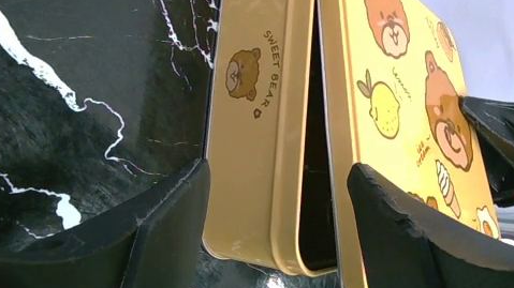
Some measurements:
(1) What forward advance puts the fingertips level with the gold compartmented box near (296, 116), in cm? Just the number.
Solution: 3.3
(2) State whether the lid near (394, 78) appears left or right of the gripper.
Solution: right
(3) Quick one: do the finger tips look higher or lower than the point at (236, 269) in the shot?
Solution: higher
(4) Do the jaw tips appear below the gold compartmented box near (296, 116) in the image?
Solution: yes
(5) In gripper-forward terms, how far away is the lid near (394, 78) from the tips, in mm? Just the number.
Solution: 75
